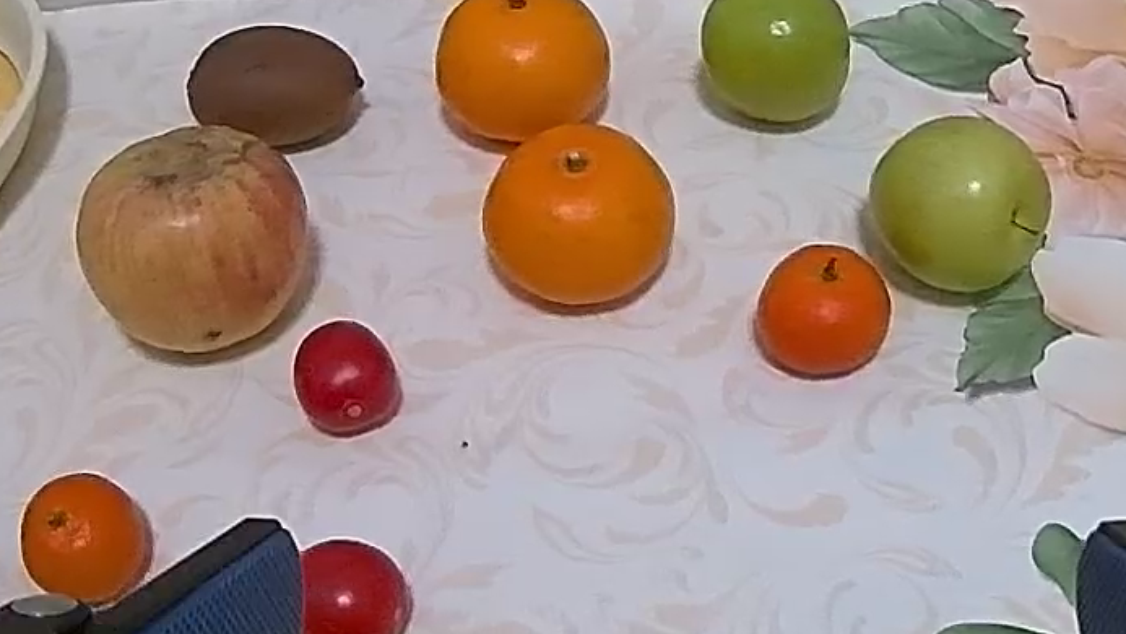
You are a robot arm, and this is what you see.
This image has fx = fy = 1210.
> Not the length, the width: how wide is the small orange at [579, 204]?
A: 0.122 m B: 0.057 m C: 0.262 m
B
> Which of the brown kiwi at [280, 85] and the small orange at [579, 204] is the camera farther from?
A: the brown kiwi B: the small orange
A
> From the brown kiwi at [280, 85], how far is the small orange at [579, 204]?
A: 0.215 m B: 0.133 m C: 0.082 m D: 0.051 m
B
